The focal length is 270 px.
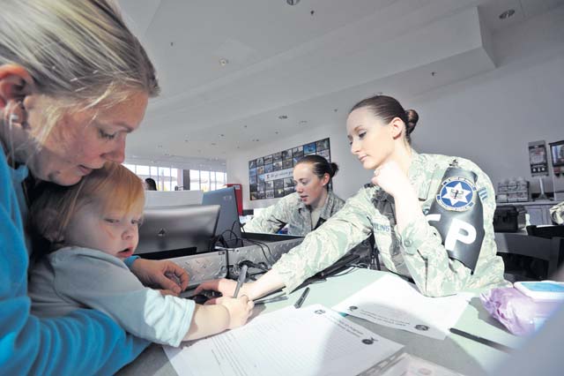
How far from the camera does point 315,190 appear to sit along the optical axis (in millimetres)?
2305

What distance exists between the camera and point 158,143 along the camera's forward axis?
7195 millimetres

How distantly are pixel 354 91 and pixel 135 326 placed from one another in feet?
15.1

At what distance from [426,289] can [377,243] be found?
1.20ft

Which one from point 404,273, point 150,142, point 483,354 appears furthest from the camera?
point 150,142

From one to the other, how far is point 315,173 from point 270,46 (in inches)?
109

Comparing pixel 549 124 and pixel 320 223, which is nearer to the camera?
pixel 320 223

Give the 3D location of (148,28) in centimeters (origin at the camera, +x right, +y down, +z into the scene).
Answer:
(-179, -213, 362)

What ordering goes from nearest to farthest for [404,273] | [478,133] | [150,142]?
[404,273], [478,133], [150,142]

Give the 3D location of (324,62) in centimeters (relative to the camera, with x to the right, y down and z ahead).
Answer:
(68, -199, 428)

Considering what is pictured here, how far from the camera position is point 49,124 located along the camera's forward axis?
1.35ft

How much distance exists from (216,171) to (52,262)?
1162 cm

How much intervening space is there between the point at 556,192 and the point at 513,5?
2.39 m

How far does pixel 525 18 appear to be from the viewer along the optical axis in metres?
3.63

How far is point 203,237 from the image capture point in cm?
103

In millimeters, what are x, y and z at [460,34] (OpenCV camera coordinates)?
(2248, -1926, 3400)

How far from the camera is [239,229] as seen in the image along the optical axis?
4.25 ft

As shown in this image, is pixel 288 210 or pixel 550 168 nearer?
pixel 288 210

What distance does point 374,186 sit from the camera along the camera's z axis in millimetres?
1230

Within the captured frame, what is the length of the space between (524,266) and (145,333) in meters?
1.61

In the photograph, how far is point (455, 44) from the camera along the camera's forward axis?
3.44m

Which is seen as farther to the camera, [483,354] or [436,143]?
[436,143]

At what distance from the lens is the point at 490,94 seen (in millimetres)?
3969
